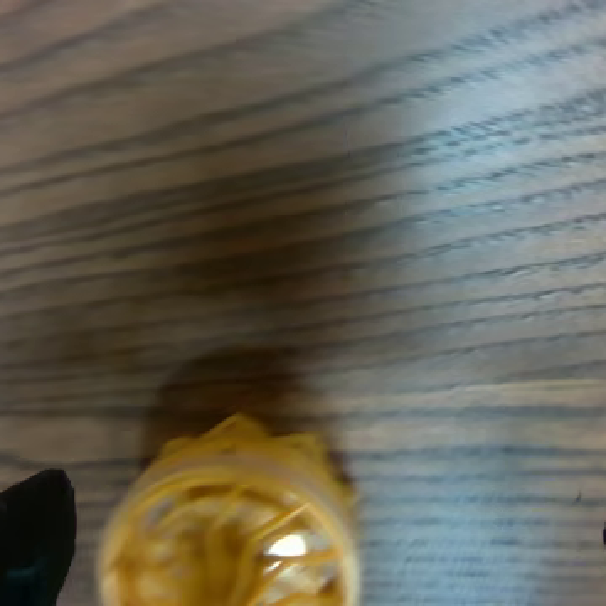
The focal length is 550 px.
For the TCP to aim directly at the round yellow lattice toy, the required in-plane correction is 0.020 meters left and 0.010 meters down.
